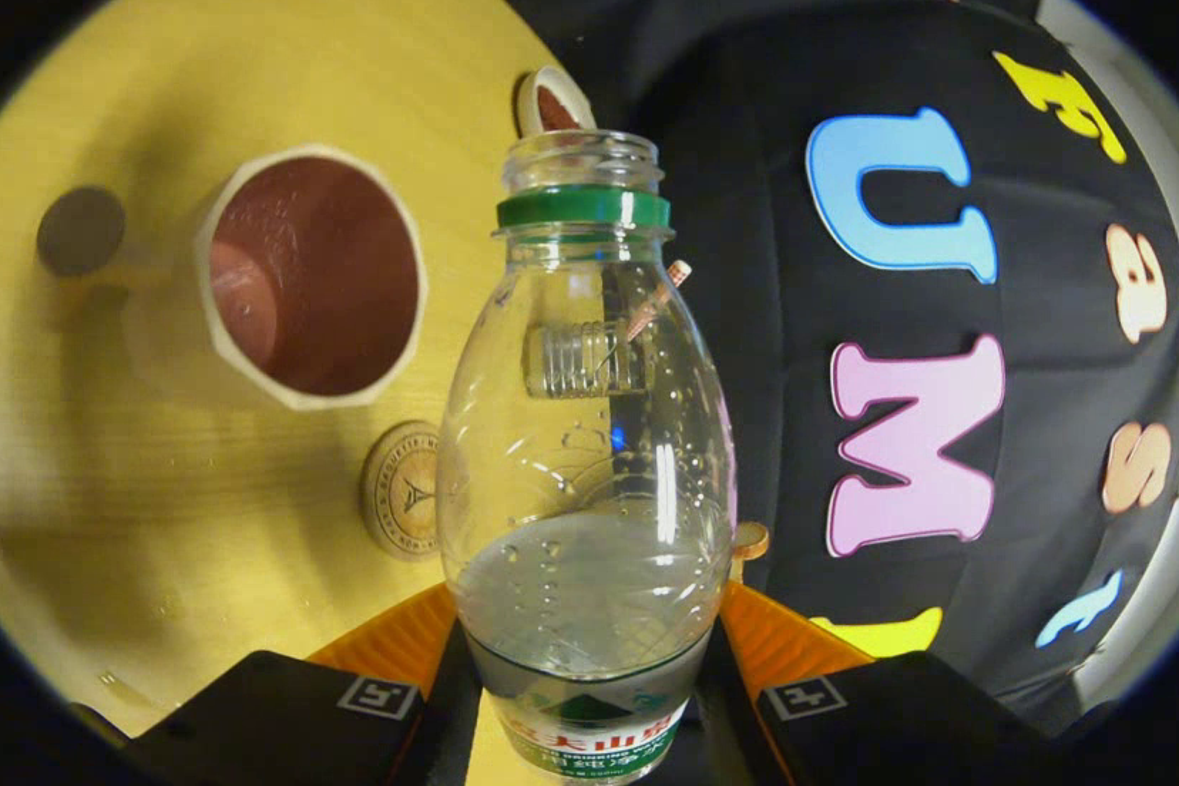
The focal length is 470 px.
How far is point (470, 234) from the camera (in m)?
0.374
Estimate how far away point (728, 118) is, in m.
0.625
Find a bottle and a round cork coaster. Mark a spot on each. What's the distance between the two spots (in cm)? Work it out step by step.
Bottle: pixel (587, 454), depth ~ 7.9 cm
Round cork coaster: pixel (403, 457), depth ~ 25.8 cm
Gap in the image plane ~ 11.8 cm
Depth gap = 25.8 - 7.9 = 17.9 cm
Total distance = sqrt(gap in the image plane**2 + depth gap**2) = sqrt(11.8**2 + 17.9**2) = 21.4 cm
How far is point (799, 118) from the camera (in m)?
0.584
